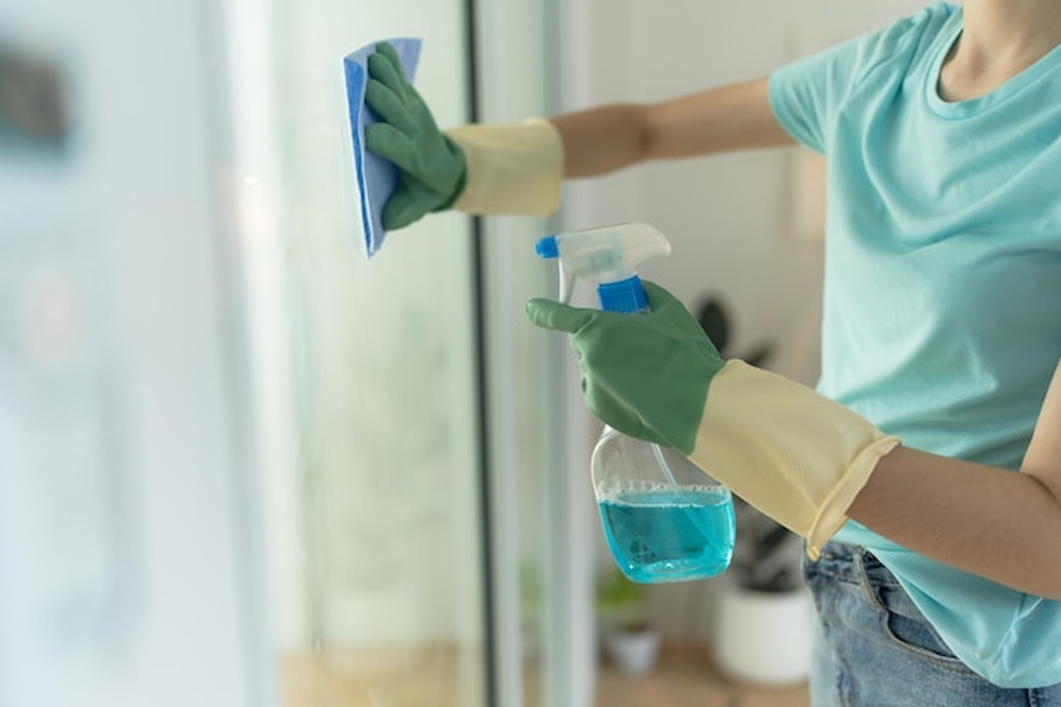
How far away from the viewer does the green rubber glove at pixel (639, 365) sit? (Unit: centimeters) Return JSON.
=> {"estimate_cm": 101.8}
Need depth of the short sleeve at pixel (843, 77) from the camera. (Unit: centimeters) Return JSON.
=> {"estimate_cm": 135.5}
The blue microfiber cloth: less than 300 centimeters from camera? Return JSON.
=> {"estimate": true}
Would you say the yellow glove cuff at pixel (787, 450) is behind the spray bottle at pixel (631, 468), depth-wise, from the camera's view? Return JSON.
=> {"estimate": false}
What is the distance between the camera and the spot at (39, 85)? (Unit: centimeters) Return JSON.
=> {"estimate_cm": 101.5}
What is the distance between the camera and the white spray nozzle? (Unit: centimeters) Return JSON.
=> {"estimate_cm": 108.1}
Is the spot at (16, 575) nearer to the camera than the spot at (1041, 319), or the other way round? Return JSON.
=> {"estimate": "spot at (16, 575)"}
